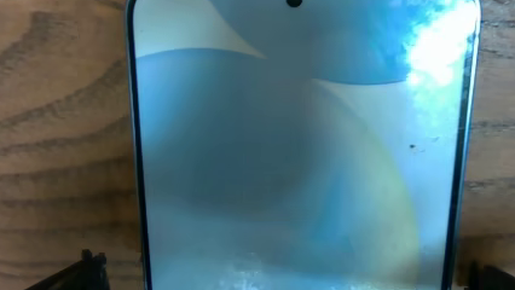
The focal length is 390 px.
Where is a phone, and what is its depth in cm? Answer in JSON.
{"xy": [302, 70], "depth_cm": 8.6}
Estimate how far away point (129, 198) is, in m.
0.11
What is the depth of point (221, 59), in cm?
8.7
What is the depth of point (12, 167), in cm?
10.9
